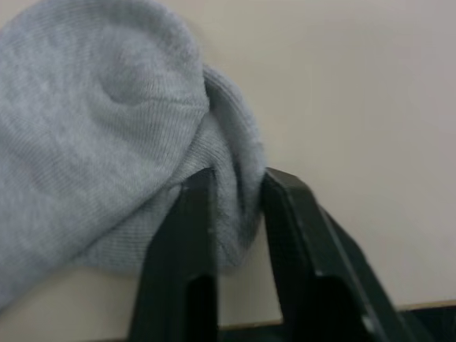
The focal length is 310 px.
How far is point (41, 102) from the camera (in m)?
0.10
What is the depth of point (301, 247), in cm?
6.2
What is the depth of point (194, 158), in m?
0.10
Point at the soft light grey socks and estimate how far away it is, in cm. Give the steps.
Pixel: (87, 121)
Opposite edges: (39, 2), (115, 271)
Size in the image = √((115 - 39)² + (271 - 2)²) = 280 px
True size ≈ 8.7 cm
Distance from the camera = focal length · true size / size in the image = 310 · 8.7 / 280 = 9.6 cm
